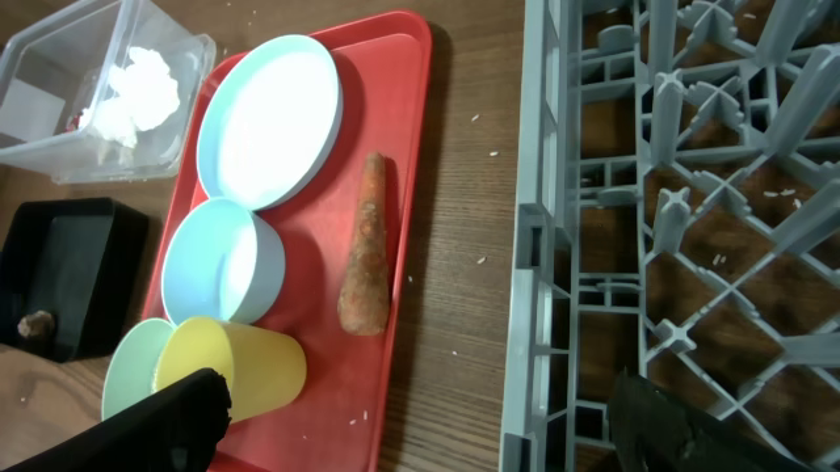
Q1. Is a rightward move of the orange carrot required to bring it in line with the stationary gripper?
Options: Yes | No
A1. Yes

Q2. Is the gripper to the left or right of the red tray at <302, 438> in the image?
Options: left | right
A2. right

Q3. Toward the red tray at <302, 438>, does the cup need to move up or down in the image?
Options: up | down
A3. down

